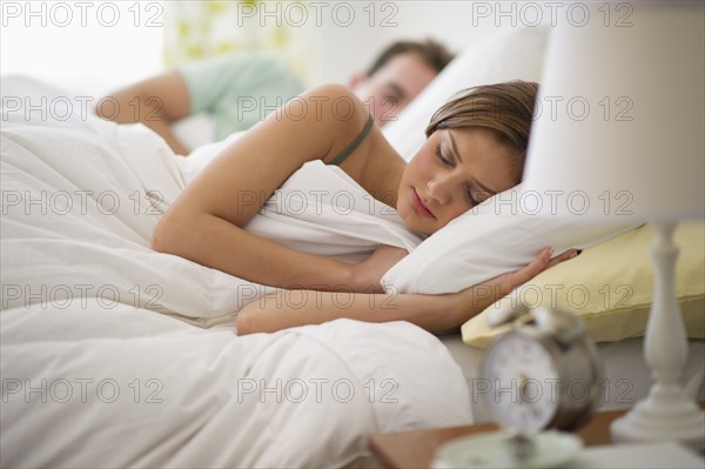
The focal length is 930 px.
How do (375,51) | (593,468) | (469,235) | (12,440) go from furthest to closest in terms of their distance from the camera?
(375,51) > (469,235) > (12,440) > (593,468)

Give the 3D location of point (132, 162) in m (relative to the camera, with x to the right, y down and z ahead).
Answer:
(-0.46, -0.15, 1.94)

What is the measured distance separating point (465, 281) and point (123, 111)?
1.60 metres

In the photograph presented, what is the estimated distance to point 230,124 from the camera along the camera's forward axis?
10.1ft

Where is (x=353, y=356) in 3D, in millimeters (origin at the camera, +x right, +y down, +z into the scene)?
(1, 179, 1359)

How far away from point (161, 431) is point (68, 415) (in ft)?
0.44

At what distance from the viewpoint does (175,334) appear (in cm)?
147

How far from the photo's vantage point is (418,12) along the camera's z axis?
3.80m

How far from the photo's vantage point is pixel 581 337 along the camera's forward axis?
3.35ft

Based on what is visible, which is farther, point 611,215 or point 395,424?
point 395,424

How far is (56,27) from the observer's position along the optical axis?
13.4ft

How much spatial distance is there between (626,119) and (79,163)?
1148 millimetres

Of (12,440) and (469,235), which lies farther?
(469,235)

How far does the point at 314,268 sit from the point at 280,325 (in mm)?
199

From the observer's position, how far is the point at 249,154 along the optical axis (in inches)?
71.1

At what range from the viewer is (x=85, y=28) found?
4.15 metres

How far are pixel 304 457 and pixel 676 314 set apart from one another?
501 mm

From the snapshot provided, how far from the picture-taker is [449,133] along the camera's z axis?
1706 mm

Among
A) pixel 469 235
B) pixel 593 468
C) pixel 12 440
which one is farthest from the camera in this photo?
pixel 469 235

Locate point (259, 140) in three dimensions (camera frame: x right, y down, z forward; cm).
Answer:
(-18, -18, 182)

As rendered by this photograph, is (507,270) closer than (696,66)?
No

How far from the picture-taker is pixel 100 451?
4.09 ft

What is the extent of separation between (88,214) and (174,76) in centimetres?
140
